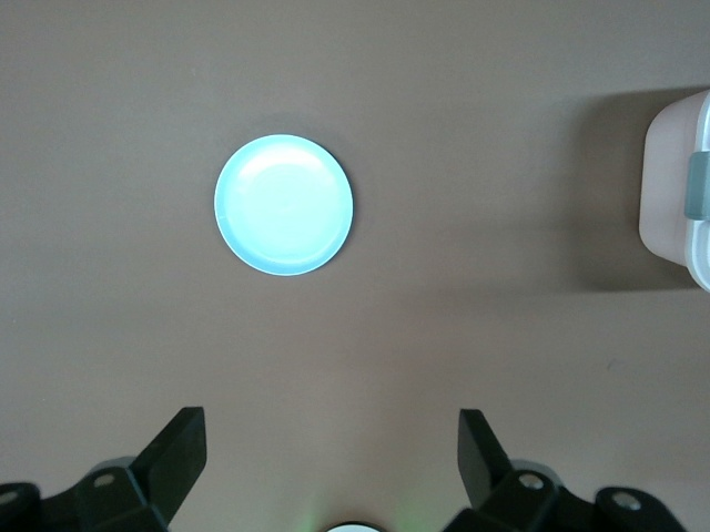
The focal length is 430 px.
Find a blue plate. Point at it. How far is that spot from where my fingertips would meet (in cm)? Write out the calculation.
Where the fingertips would meet: at (331, 433), depth ~ 16.4 cm
Blue plate: at (282, 194), depth ~ 57.3 cm
Ahead = object depth - fingertip depth = 57.3 - 16.4 = 40.9 cm
Right of the fingertips ~ -9.1 cm
Down from the fingertips ~ -16.4 cm
Total distance = sqrt(ahead**2 + right**2 + down**2) = sqrt(40.9**2 + (-9.1)**2 + (-16.4)**2) = 45.0 cm
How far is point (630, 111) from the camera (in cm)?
53.4
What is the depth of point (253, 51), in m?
0.543
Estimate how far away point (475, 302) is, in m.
0.598
